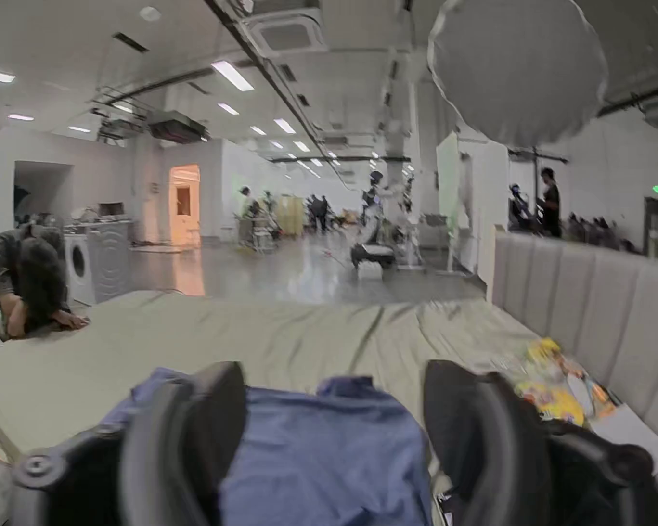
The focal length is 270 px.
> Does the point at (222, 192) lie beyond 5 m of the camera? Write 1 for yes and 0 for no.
1
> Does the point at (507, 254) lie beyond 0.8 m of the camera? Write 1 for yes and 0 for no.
1
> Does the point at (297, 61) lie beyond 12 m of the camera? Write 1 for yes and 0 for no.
0
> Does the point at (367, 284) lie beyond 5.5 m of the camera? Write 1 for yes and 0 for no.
0
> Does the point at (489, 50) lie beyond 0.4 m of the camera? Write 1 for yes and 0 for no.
1
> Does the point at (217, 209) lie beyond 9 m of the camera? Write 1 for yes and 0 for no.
0
